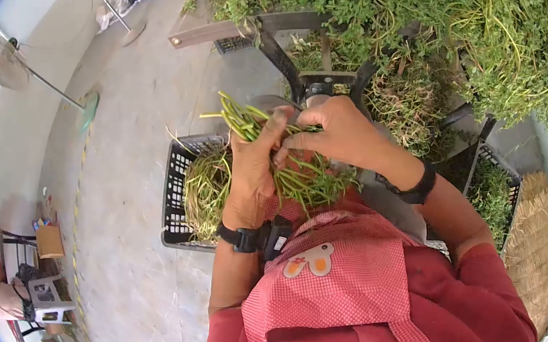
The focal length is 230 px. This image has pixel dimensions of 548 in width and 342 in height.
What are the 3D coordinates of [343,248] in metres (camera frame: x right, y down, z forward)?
(0.087, 0.099, 0.265)

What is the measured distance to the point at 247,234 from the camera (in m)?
0.292

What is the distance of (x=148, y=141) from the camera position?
1335 mm

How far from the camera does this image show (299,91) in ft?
2.368

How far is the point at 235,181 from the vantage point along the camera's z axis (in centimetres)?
28.2

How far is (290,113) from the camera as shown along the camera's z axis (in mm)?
271

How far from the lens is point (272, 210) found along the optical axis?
12.87 inches

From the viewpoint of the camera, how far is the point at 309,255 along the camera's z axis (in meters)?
0.274

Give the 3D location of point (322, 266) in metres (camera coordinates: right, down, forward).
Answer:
(0.054, 0.111, 0.238)

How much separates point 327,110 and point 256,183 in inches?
4.79

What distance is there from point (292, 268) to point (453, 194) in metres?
0.225

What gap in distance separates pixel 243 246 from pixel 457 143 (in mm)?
1300

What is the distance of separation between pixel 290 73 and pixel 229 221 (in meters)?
0.526

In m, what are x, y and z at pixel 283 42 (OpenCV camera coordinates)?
(0.050, -0.852, 1.318)

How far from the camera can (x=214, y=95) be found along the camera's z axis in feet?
4.292

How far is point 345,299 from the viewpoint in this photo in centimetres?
19.5

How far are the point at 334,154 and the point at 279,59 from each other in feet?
1.490

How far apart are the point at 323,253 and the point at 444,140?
45.26 inches
